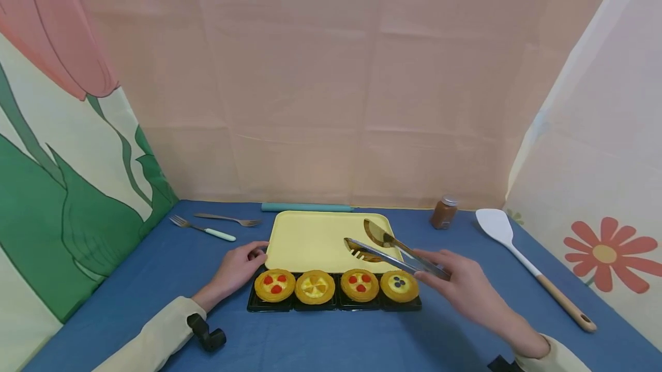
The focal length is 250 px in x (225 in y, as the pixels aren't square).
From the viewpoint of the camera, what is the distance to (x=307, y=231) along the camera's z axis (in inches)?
24.33

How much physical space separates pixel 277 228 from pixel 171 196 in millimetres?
320

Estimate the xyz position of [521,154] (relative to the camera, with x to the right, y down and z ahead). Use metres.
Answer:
(0.566, -0.106, 0.744)

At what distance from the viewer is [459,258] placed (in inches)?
14.81

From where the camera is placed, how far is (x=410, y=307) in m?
0.472

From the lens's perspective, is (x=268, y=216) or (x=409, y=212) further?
(x=409, y=212)

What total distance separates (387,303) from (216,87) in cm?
60.3

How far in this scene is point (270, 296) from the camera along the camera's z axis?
1.411 feet

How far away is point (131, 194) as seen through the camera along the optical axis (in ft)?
1.735

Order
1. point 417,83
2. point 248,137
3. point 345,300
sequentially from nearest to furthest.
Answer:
point 345,300 < point 417,83 < point 248,137

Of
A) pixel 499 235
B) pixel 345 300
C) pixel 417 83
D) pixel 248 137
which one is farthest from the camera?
pixel 499 235

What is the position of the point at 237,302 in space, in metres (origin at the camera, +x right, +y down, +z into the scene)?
(-0.181, 0.240, 0.455)

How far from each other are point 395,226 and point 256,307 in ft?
1.454

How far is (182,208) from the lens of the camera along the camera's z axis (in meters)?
0.690

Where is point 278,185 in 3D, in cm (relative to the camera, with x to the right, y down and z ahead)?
(-16.5, -0.2, 71.4)

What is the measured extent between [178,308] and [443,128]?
25.85 inches

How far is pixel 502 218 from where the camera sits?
70.3 centimetres

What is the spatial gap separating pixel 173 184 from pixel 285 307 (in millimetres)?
484

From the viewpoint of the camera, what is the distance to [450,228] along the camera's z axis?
0.702 m

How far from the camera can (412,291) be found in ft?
1.546

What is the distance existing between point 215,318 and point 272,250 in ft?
0.566

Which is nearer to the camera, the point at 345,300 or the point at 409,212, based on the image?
the point at 345,300

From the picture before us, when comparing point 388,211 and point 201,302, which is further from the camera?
point 388,211
